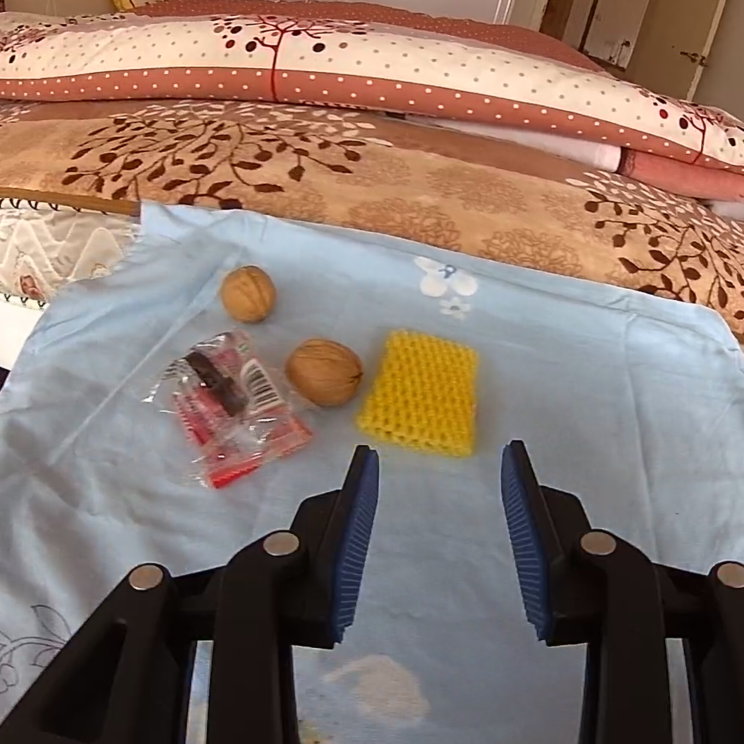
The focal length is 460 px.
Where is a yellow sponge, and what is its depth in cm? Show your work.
Pixel: (422, 390)
Edge pixels: (375, 378), (475, 408)
Span in pixels = sqrt((475 - 375)^2 + (408 - 378)^2) = 104 px
Physical span ≈ 5.4 cm
Distance from the camera = focal length * physical span / span in pixels = 460 * 5.4 / 104 = 23.9 cm
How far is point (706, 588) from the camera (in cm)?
6.4
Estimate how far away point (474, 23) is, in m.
1.361
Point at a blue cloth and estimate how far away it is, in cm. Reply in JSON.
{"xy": [439, 709], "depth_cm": 13.1}
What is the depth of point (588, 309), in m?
0.343
